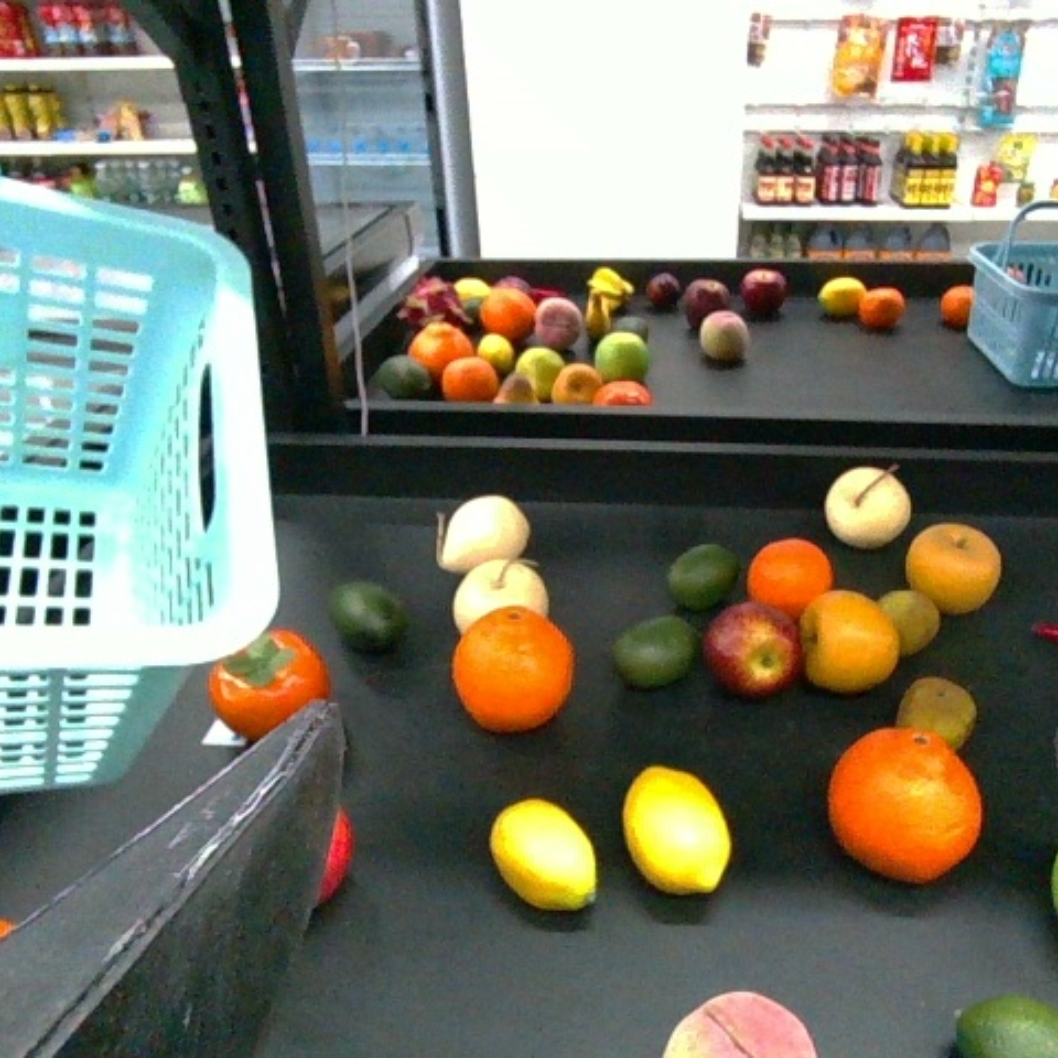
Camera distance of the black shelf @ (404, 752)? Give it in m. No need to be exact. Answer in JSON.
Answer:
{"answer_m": 0.71}
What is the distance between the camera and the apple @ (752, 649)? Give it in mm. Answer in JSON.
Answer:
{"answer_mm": 736}
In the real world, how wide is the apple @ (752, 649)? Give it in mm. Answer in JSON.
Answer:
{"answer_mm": 82}
